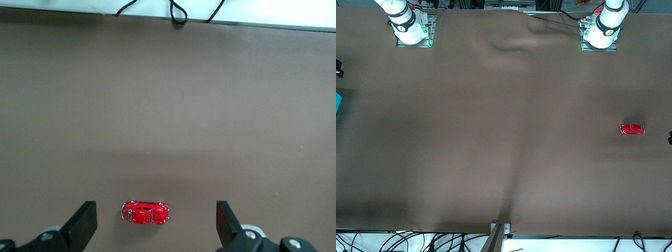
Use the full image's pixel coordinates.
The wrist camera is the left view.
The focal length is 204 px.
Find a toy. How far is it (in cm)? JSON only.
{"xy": [146, 212], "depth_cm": 46.2}
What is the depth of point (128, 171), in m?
0.500
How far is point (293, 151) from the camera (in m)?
0.499
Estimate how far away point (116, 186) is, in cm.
50.0
